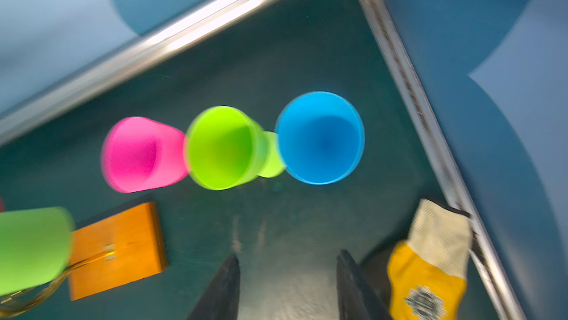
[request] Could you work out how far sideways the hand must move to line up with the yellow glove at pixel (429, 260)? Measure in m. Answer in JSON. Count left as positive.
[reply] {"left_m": -0.191}
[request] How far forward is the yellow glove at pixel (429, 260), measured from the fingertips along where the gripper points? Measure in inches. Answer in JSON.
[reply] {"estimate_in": 5.6}
